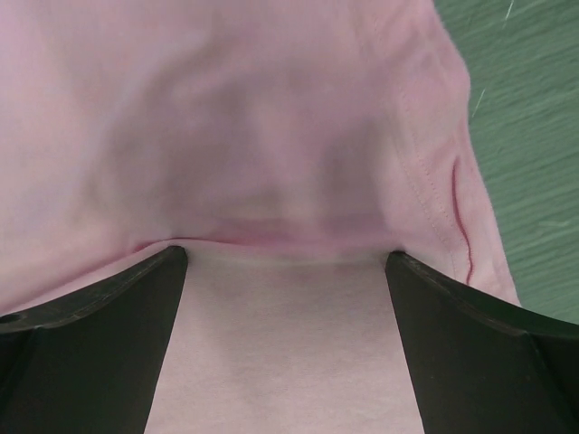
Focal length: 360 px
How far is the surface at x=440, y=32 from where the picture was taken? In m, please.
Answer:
0.128 meters
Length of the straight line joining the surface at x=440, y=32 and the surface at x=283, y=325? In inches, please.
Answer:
5.2 inches
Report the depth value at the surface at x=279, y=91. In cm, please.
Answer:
13.3 centimeters
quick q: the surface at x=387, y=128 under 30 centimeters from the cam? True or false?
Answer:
true
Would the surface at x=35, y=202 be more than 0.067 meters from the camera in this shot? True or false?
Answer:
true
